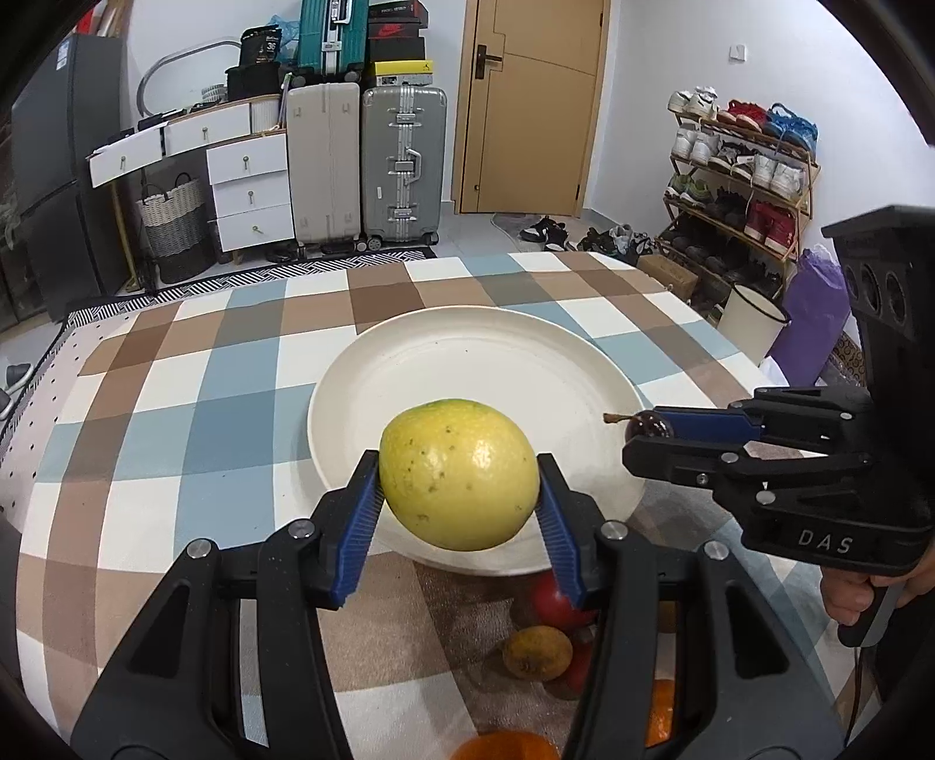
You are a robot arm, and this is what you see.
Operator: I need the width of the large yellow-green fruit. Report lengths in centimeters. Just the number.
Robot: 4.6
